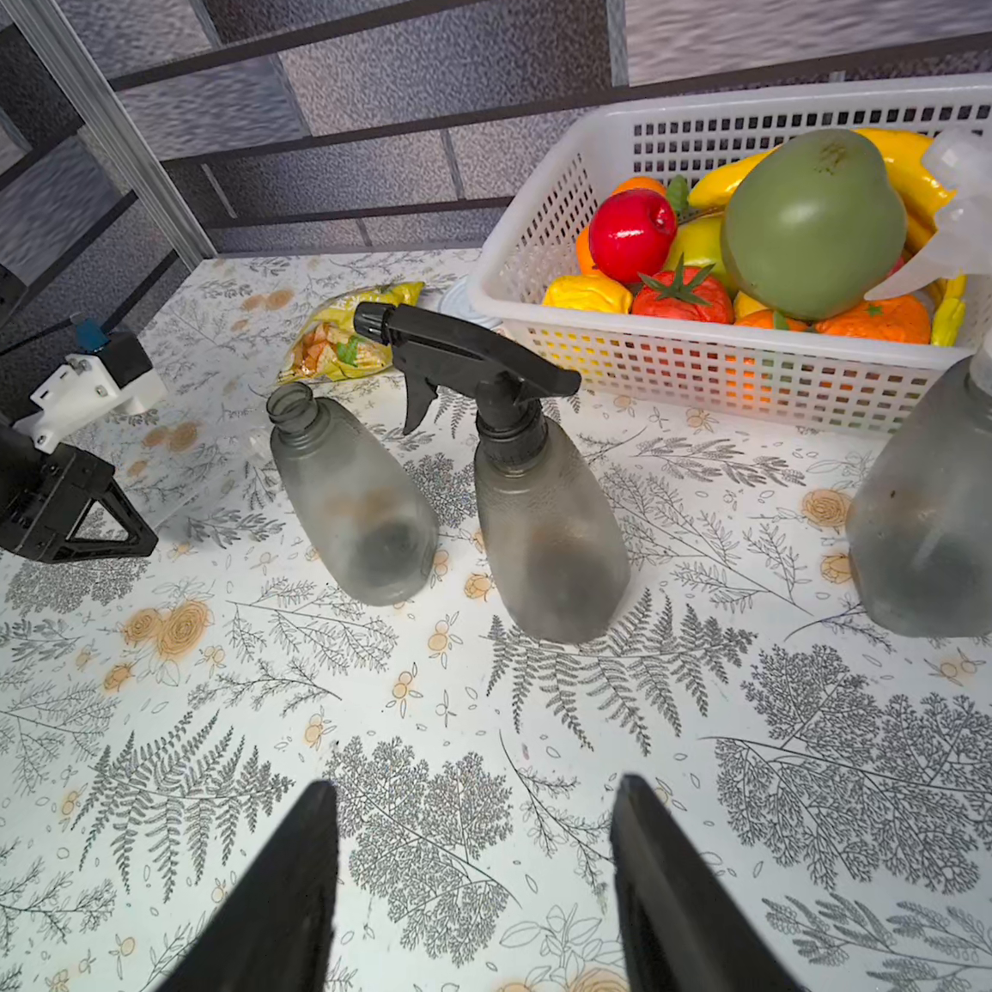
Compared with the black spray nozzle, the basket at (779,374) is, in distance from the camera, farther.
Pushing the smoky-grey translucent plastic bottle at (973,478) to the basket at (779,374) moves it, in depth from the camera, farther
To bring the basket at (779,374) to the horizontal middle of the image, push it to the left.
For the smoky-grey translucent plastic bottle to be centred across the width of the image, it must move to the left.
